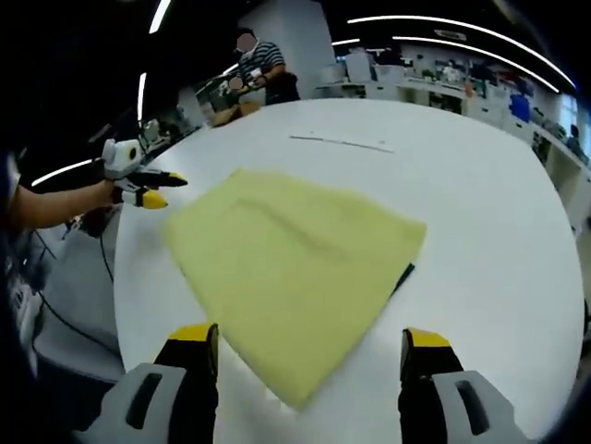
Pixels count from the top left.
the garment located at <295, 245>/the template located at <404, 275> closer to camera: the template
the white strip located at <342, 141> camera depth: 39 centimetres
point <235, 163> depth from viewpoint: 44 centimetres
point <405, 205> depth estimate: 22 centimetres
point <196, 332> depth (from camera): 9 centimetres
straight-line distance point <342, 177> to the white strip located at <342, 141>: 15 centimetres
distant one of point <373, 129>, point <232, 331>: point <373, 129>
